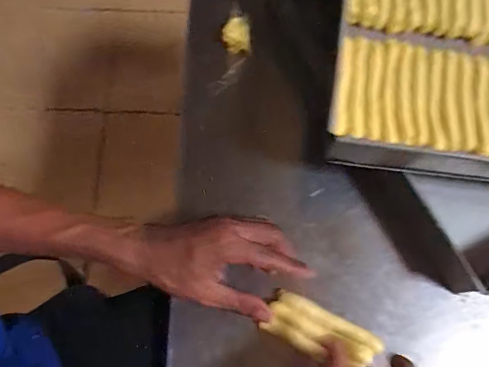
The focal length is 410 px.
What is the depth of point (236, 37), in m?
0.454
